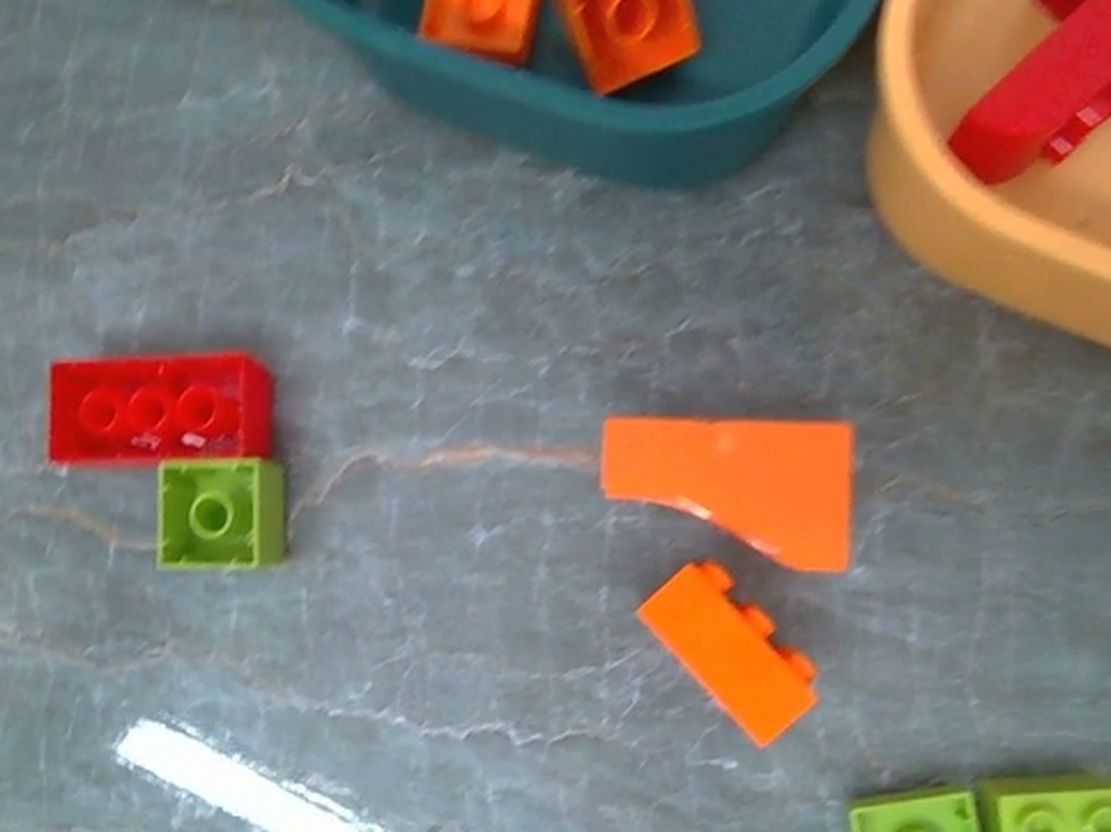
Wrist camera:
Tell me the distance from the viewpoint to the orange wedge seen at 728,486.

9.2 inches

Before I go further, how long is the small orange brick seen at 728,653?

1.9 inches

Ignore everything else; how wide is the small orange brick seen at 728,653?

1.0 inches

